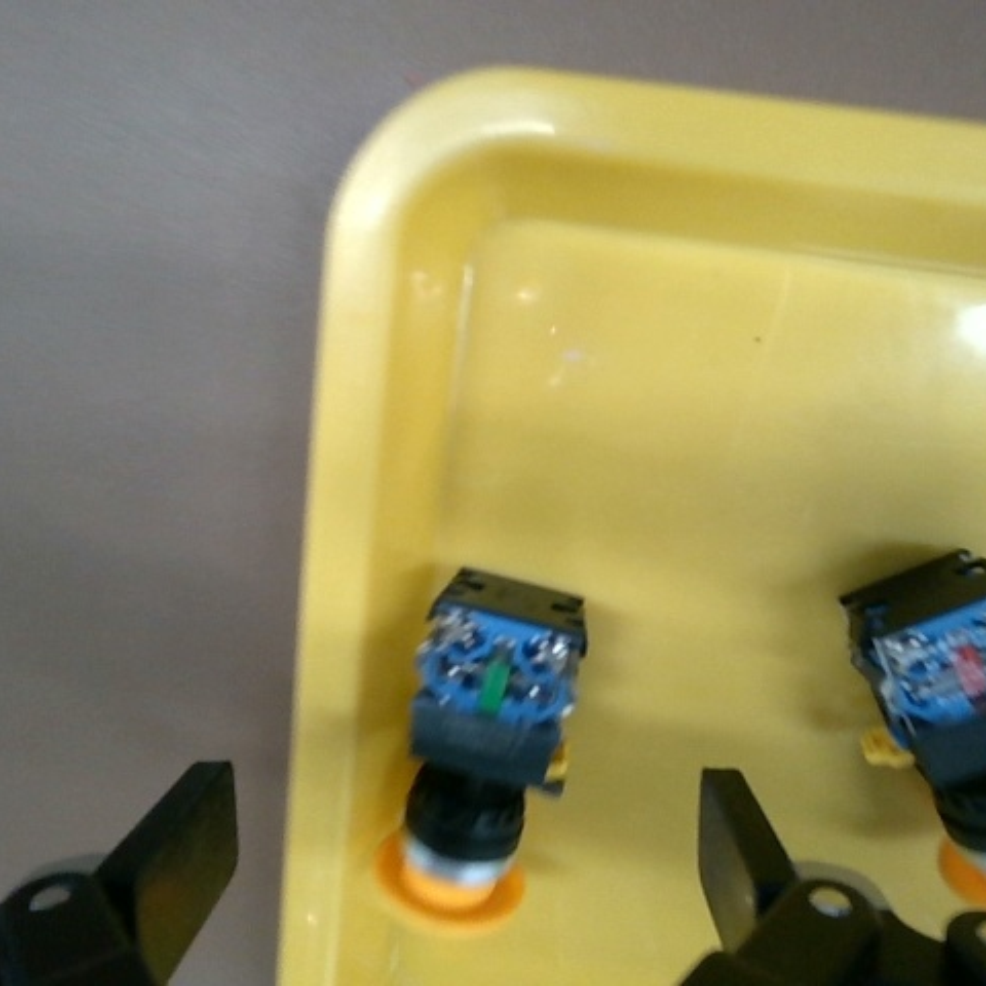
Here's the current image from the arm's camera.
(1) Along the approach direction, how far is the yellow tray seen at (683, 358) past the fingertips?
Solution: 0.033 m.
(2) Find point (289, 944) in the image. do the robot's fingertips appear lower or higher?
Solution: Higher.
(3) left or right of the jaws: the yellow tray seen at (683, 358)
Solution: Right.
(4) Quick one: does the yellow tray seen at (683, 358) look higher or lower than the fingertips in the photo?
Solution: Higher.
